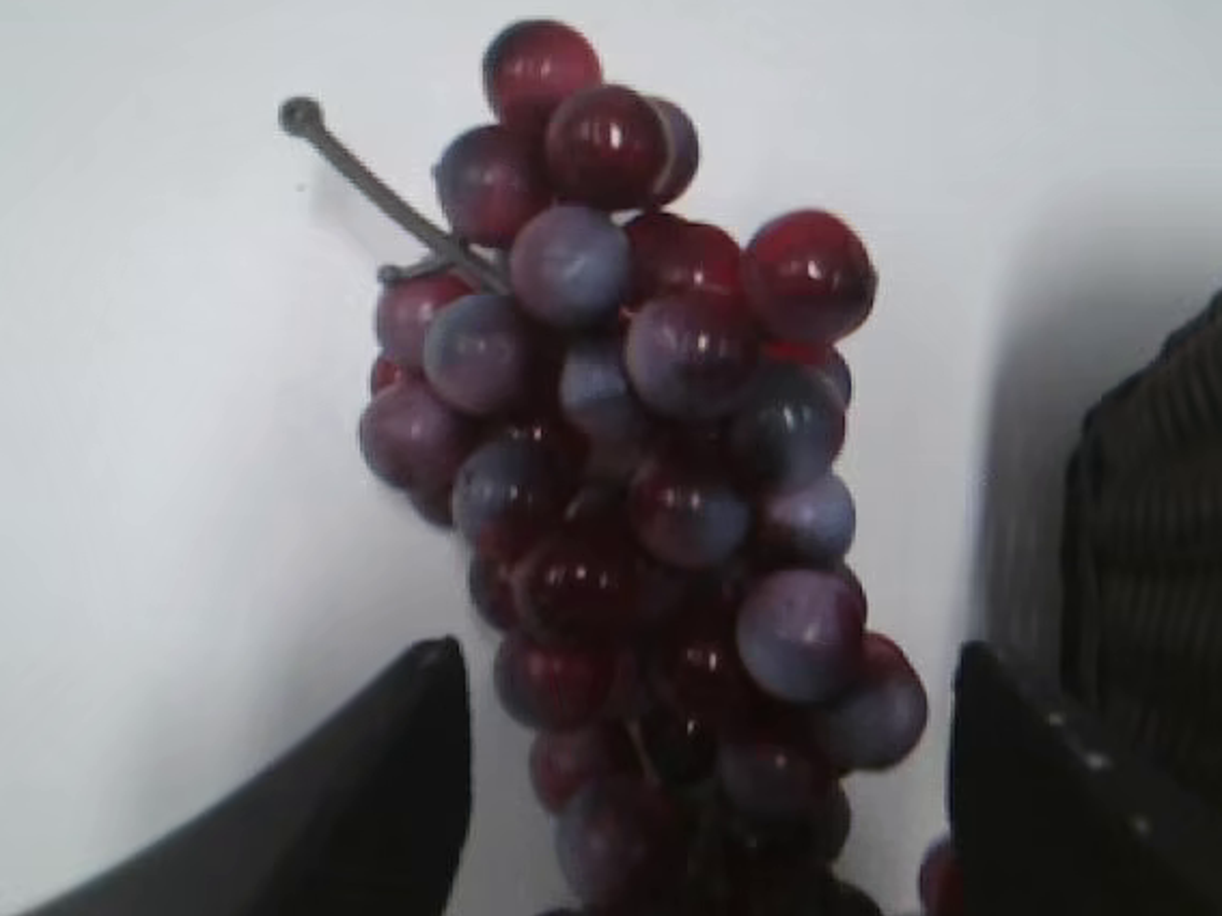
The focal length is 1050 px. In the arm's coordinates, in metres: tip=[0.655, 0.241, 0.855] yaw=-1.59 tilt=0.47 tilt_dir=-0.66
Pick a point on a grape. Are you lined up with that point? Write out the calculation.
Grape: pixel (643, 533)
Going straight down, the gripper lands at: (629, 655)
Error right in the picture ≈ 0.001 m
Error up in the picture ≈ 0.019 m
Picture right, in the arm's axes = (cos(yaw), sin(yaw)) = (cos(-1.59), sin(-1.59)) = (-0.019, -1.000)
Picture up, in the arm's axes = (-sin(yaw), cos(yaw)) = (1.000, -0.019)
Move = error right · picture right + error up · picture up = 0.001 · (-0.019, -1.000) + 0.019 · (1.000, -0.019) = (0.019, -0.001) m
New position = tip + move = (0.655, 0.241) + (0.019, -0.001) = (0.674, 0.240) m
Length of the move = √(0.019² + (-0.001)²) = 0.019 m
Lined up (within 0.02 m)? 0.019 < 0.02, so yes
